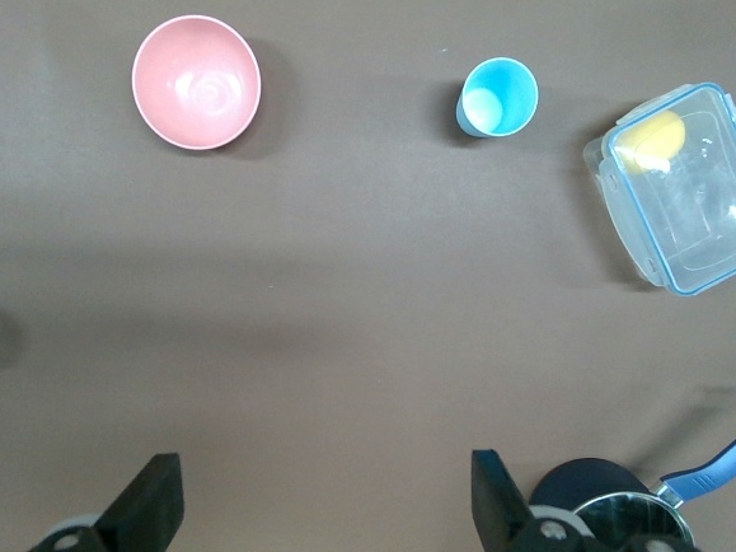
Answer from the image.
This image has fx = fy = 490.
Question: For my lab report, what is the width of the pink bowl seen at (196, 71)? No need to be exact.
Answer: approximately 132 mm

